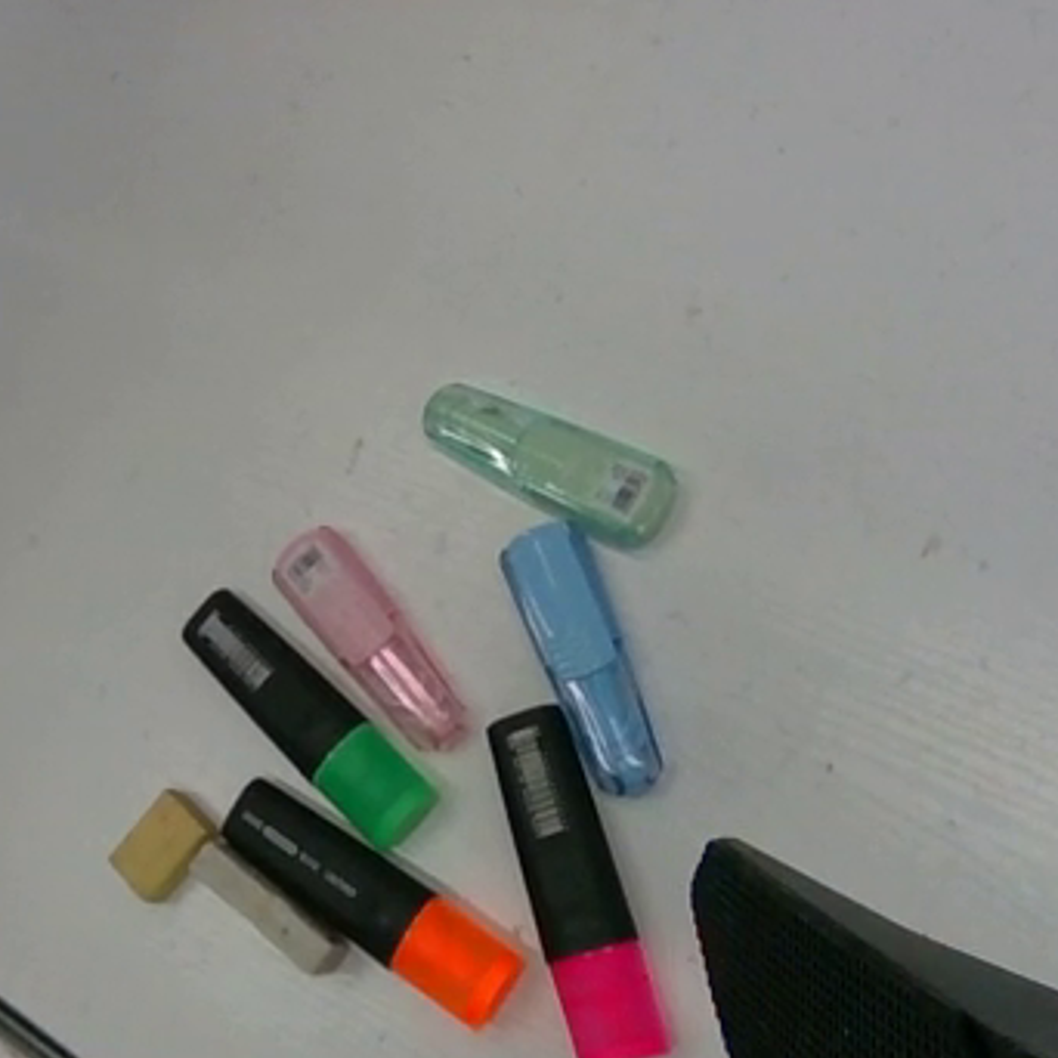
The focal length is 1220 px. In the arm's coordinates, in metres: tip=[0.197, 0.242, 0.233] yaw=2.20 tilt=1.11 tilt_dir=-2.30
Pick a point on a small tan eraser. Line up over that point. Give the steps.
Small tan eraser: pixel (156, 855)
Going straight down, the gripper lands at: (648, 895)
Offset right in the picture ≈ -0.156 m
Offset up in the picture ≈ 0.013 m
Picture right, in the arm's axes = (cos(yaw), sin(yaw)) = (cos(2.20), sin(2.20)) = (-0.589, 0.808)
Picture up, in the arm's axes = (-sin(yaw), cos(yaw)) = (-0.808, -0.589)
Move = offset right × picture right + offset up × picture up = -0.156 × (-0.589, 0.808) + 0.013 × (-0.808, -0.589) = (0.081, -0.134) m
New position = tip + move = (0.197, 0.242) + (0.081, -0.134) = (0.278, 0.108) m
Distance to move = √(0.081² + (-0.134)²) = 0.157 m
Lined up to begin with (within 0.02 m)? 0.157 ≥ 0.02, so no
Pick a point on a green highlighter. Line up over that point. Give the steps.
Green highlighter: pixel (341, 753)
Going straight down, the gripper lands at: (648, 895)
Offset right in the picture ≈ -0.089 m
Offset up in the picture ≈ 0.044 m
Picture right, in the arm's axes = (cos(yaw), sin(yaw)) = (cos(2.20), sin(2.20)) = (-0.589, 0.808)
Picture up, in the arm's axes = (-sin(yaw), cos(yaw)) = (-0.808, -0.589)
Move = offset right × picture right + offset up × picture up = -0.089 × (-0.589, 0.808) + 0.044 × (-0.808, -0.589) = (0.017, -0.098) m
New position = tip + move = (0.197, 0.242) + (0.017, -0.098) = (0.214, 0.144) m
Distance to move = √(0.017² + (-0.098)²) = 0.099 m
Lined up to begin with (within 0.02 m)? 0.099 ≥ 0.02, so no
